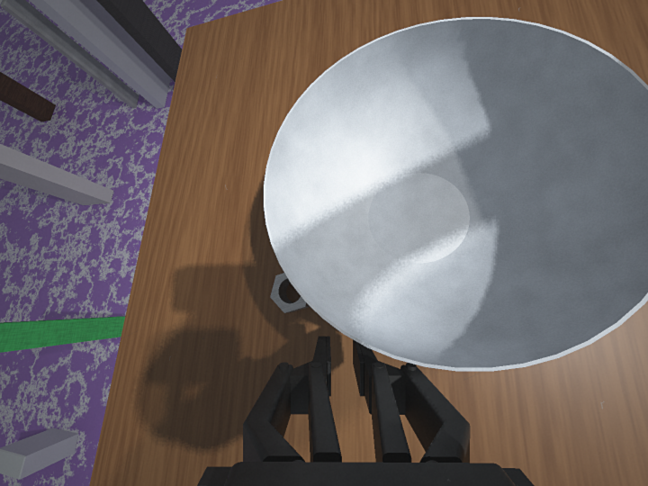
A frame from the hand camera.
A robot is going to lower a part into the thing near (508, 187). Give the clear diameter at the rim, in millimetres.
Approx. 197 mm.

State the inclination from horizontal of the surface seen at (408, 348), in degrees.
Approx. 80 degrees.

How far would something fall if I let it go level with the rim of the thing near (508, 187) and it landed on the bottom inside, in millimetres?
Approx. 79 mm.

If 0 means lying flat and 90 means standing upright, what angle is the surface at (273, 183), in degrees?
Approx. 87 degrees.

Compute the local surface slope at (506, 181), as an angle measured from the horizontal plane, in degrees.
Approx. 37 degrees.

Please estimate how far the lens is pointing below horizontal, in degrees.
Approx. 70 degrees.

